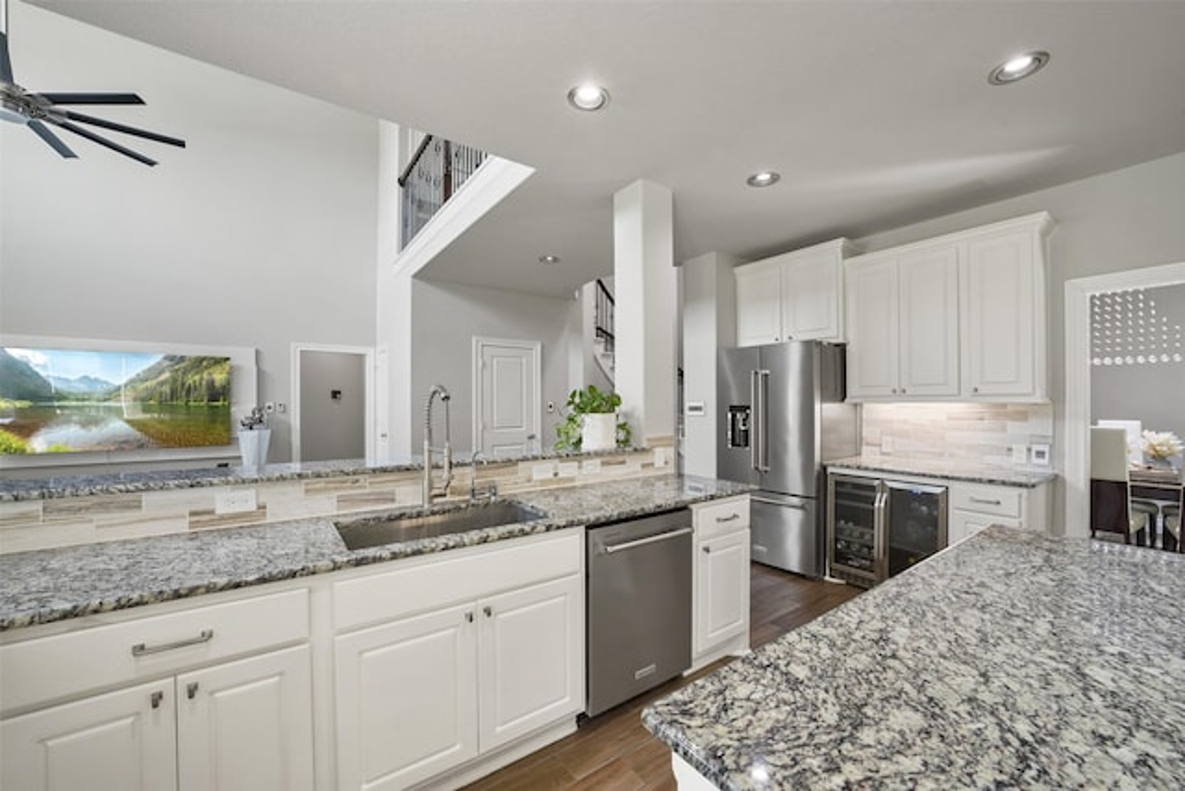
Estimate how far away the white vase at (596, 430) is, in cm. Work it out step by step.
Opposite edges: (598, 412), (598, 451)
Actual size ≈ 22.1 cm
Size in pixels = 451 − 412 = 39 px
Focal length ≈ 470 px
Distance = focal length × actual size / size in pixels = 470 × 22.1 / 39 = 266.3 cm
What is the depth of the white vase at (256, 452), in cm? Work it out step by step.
Opposite edges: (254, 428), (254, 471)
Actual size ≈ 25.2 cm
Size in pixels = 471 − 428 = 43 px
Distance = focal length × actual size / size in pixels = 470 × 25.2 / 43 = 275.4 cm
